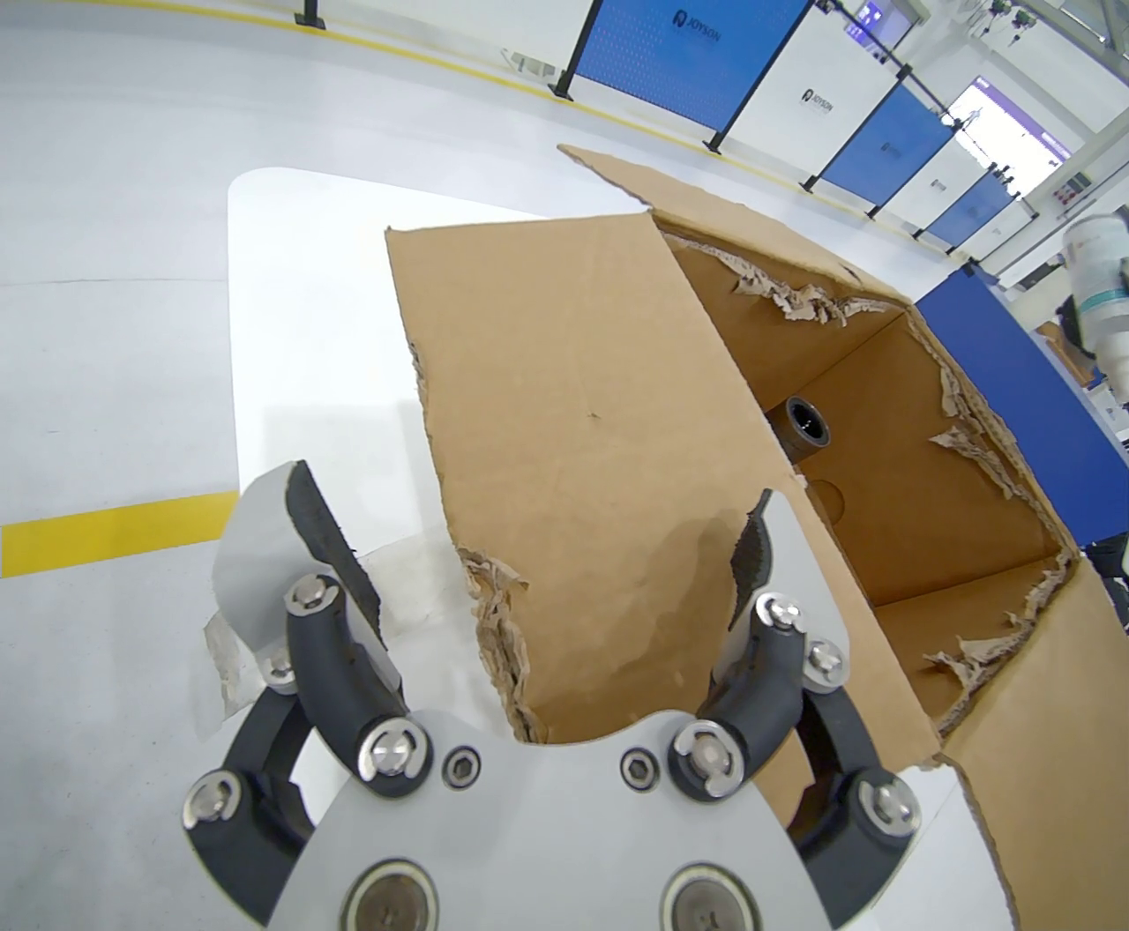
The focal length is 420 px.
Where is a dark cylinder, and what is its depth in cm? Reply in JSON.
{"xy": [805, 426], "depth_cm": 35.4}
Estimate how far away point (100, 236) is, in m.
0.951
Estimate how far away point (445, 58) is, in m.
2.154
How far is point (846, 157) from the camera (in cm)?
360.2
